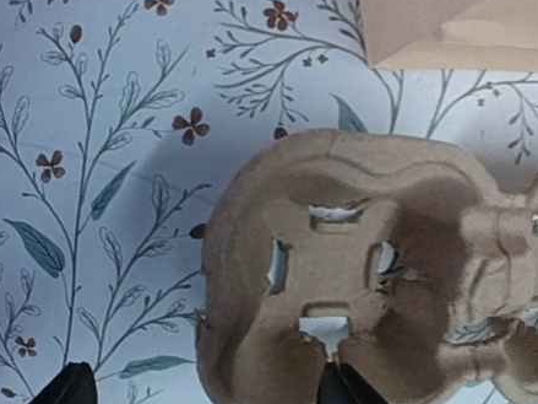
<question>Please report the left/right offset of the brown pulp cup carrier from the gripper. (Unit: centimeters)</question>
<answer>Right: 9.6 cm</answer>
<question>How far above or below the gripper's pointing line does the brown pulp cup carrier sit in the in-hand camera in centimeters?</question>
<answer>Up: 1.1 cm</answer>
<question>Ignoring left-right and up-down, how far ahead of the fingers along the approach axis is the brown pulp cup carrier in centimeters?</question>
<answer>Around 3.4 cm</answer>
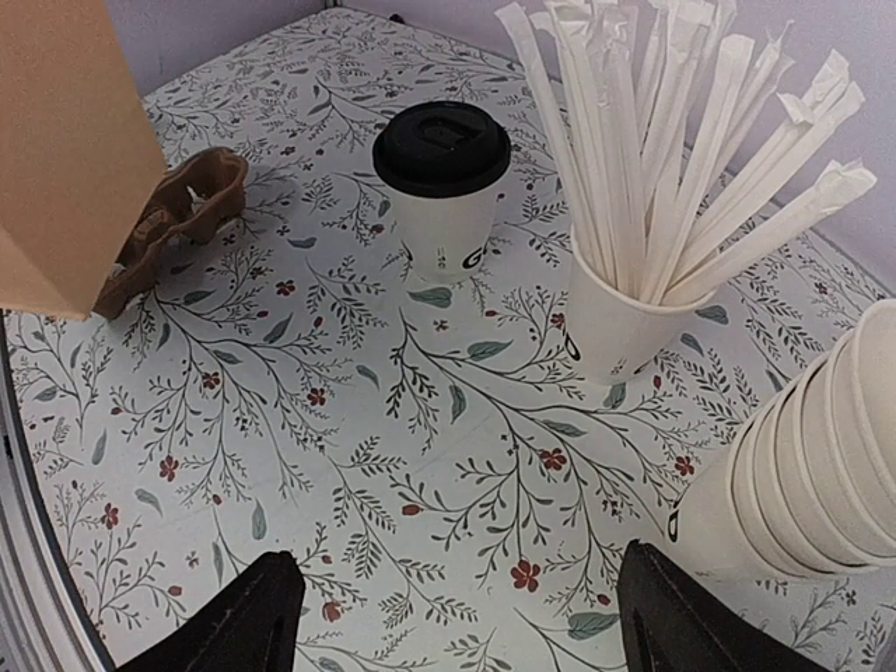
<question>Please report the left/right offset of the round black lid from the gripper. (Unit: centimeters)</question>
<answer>Left: 0.5 cm</answer>
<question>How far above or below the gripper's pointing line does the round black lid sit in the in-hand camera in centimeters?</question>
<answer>Up: 7.2 cm</answer>
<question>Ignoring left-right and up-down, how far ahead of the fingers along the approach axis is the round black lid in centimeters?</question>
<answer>Around 23.0 cm</answer>
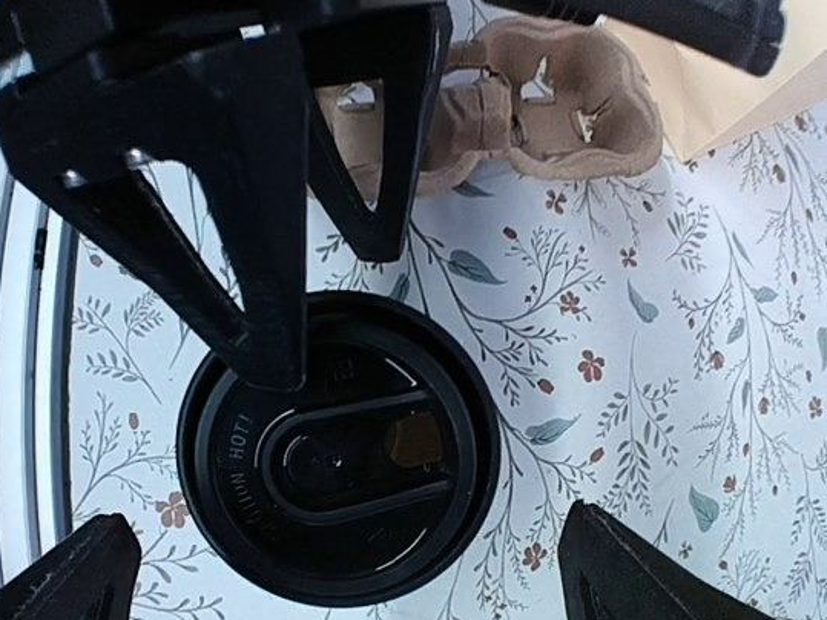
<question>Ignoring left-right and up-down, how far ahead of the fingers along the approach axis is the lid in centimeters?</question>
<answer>Around 2.8 cm</answer>
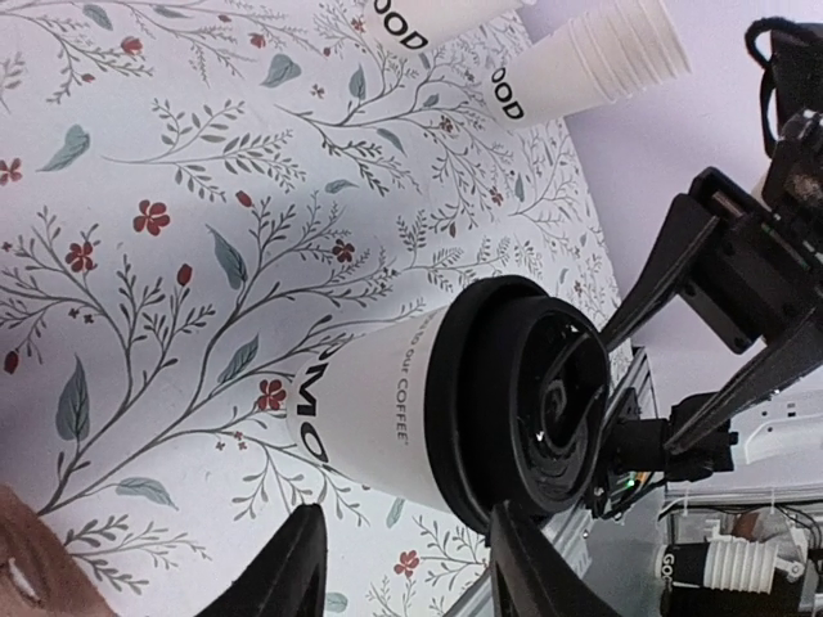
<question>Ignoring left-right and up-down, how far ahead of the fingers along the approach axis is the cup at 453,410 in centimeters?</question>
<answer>Around 2.6 cm</answer>
